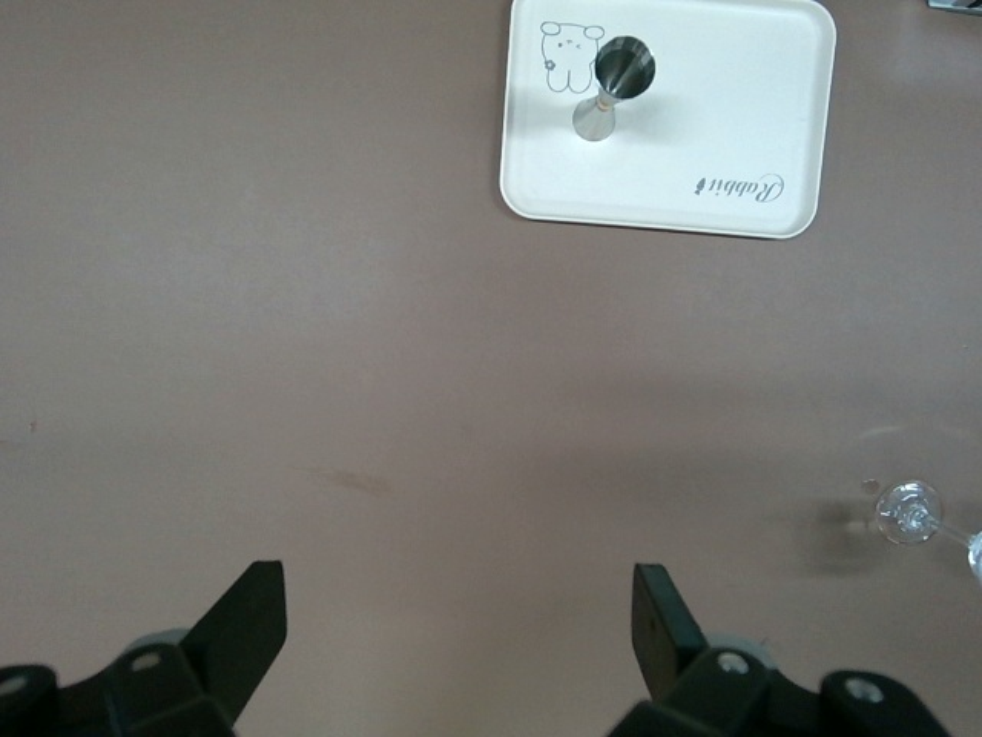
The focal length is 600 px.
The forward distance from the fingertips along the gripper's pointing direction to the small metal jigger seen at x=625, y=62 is 0.31 m.
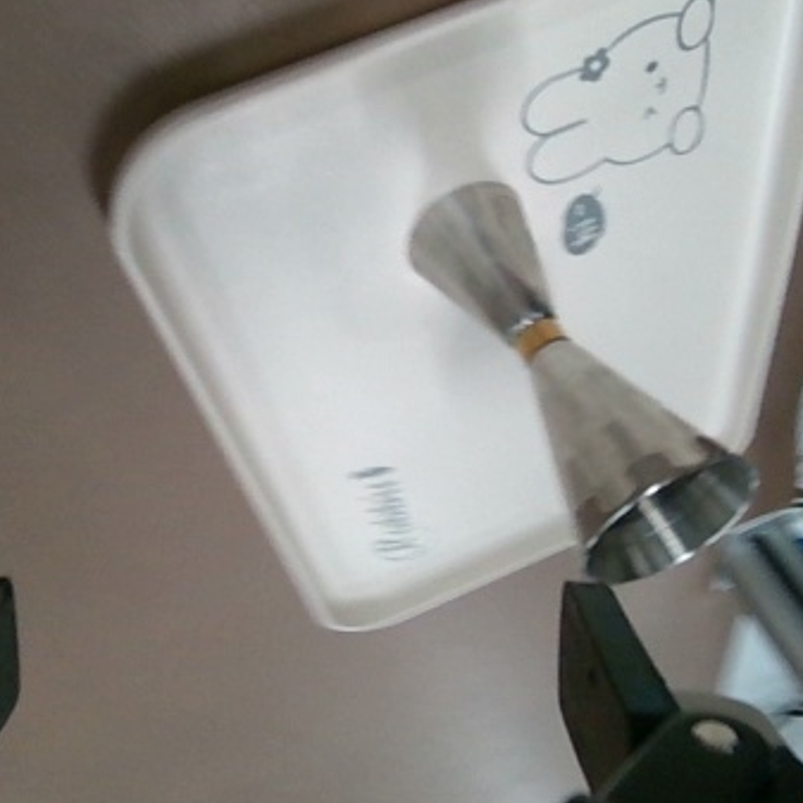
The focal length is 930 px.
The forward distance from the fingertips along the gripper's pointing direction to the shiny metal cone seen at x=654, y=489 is 0.05 m.
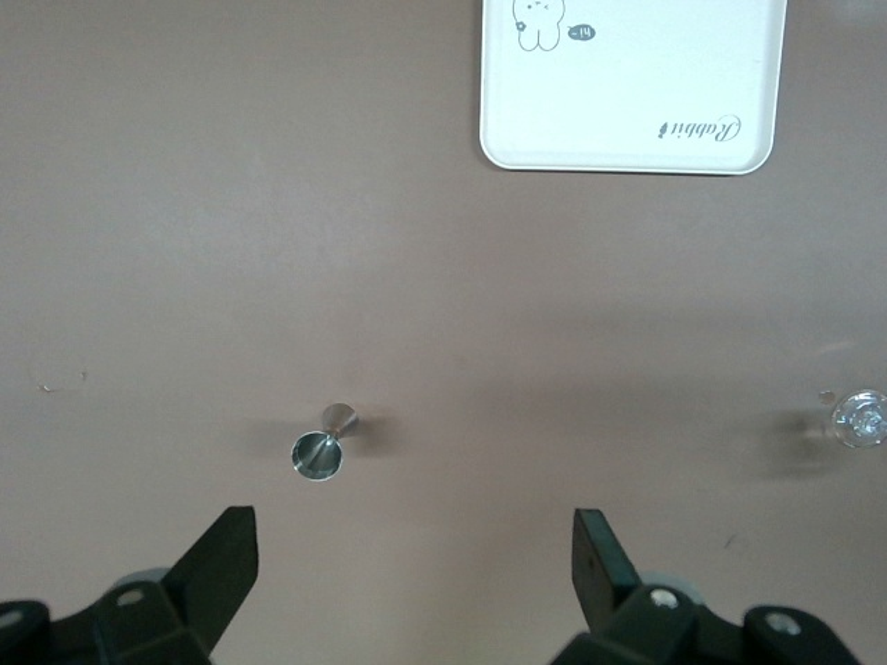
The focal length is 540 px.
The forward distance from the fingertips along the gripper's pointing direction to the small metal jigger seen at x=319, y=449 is 0.34 m.
